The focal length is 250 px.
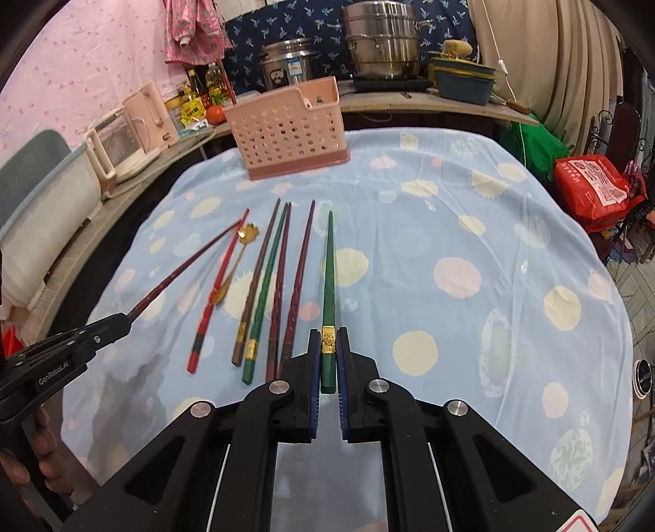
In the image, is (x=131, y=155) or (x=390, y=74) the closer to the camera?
(x=131, y=155)

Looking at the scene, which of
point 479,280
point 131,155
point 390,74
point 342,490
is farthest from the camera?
point 390,74

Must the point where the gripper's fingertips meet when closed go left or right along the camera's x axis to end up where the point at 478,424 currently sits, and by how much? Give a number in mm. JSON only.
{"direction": "right", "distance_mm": 42}

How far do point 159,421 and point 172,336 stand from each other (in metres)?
0.095

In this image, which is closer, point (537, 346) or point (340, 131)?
point (537, 346)

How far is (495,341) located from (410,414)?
14.9 cm

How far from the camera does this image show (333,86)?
336 mm

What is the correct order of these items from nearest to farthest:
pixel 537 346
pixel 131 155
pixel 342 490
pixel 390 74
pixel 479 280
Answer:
pixel 342 490 < pixel 537 346 < pixel 479 280 < pixel 131 155 < pixel 390 74

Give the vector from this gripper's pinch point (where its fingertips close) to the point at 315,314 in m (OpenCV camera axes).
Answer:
(-0.013, -0.002, 0.089)

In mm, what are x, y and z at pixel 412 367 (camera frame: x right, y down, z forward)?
(61, 68, 171)

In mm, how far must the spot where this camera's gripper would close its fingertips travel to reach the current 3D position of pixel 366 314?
85

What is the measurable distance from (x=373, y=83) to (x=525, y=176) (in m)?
0.664

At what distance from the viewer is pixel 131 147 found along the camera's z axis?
0.498 m

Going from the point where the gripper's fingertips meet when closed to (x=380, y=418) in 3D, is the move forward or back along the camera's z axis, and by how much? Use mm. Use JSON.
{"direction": "back", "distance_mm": 62}

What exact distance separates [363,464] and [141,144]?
939mm

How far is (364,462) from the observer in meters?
0.132

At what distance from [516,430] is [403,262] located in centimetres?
18.1

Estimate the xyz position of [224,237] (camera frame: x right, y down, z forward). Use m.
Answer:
(-0.142, -0.052, 0.320)

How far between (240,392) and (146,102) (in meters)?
0.856

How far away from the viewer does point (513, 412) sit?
12.5 centimetres

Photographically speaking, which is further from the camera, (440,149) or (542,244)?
(440,149)

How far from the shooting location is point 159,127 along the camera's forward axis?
1.879 ft

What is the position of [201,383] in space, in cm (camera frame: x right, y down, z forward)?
(-11.3, 9.5, 18.9)

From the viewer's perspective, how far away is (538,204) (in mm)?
218

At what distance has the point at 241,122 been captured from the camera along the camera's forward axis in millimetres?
346

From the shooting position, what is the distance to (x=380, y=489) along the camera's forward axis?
0.383 feet

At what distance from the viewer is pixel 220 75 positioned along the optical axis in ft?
2.576
